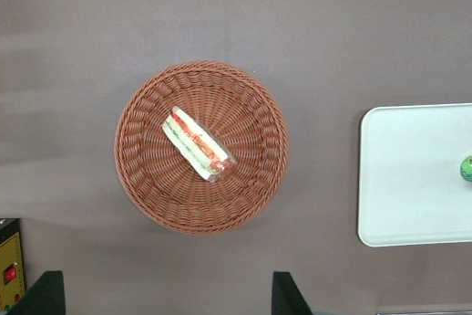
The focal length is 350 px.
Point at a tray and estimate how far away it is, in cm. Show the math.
Location: (414, 178)
Edges: (421, 105), (421, 244)
Span in pixels = 244 − 105 = 139 px
Physical span ≈ 25.6 cm
Depth = focal length × physical span / span in pixels = 350 × 25.6 / 139 = 64.5 cm
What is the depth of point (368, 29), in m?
0.59
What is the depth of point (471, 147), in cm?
62.9
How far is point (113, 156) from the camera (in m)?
0.62
